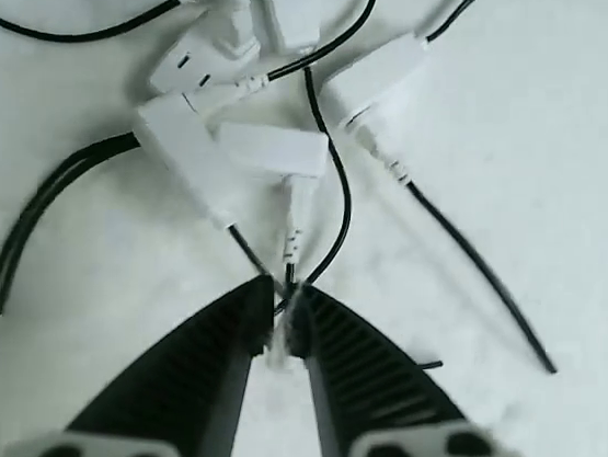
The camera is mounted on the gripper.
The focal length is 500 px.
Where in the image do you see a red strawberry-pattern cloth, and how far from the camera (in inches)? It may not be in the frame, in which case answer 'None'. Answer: None
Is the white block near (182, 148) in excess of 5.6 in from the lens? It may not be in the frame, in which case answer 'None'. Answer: Yes.
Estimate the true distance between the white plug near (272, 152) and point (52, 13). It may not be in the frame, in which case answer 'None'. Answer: About 5.0 in.
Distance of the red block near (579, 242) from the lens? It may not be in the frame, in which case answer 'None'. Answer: None
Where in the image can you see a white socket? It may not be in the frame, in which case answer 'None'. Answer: (202, 59)
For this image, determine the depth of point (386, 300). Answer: Maybe 9.6 in.
